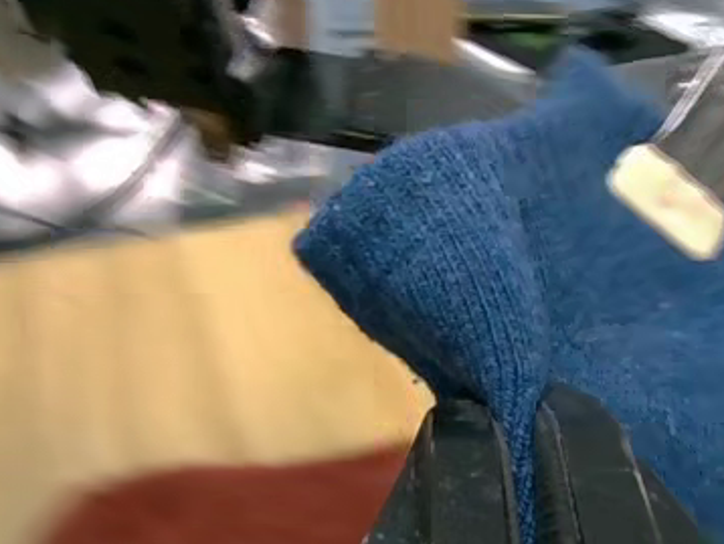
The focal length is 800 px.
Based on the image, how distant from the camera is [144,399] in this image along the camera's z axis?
0.411 meters

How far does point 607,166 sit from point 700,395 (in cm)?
3.9

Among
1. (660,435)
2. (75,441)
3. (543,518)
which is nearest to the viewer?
(543,518)

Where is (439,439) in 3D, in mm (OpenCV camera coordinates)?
(8, 18, 81)

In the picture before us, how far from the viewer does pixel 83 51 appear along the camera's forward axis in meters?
0.161

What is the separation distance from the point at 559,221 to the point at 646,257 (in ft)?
0.060

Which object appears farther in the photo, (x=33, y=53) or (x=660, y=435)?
(x=33, y=53)

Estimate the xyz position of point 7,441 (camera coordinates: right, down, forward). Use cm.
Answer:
(-16.9, 8.2, 38.9)

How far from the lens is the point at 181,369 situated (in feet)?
1.415

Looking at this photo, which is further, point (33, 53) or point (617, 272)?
point (33, 53)

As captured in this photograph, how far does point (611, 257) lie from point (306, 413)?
0.297 m

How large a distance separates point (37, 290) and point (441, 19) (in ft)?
0.965

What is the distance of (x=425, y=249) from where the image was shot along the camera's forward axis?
0.095 meters

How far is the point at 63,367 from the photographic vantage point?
436mm

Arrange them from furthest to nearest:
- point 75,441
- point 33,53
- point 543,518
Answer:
point 75,441 → point 33,53 → point 543,518

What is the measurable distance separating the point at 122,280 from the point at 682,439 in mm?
447

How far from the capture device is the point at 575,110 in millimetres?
124

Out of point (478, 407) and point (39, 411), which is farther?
point (39, 411)

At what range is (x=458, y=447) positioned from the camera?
79mm

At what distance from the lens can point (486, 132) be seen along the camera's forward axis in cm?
10.8

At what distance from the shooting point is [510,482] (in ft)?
0.241

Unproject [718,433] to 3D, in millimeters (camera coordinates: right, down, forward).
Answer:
(53, 24, 112)
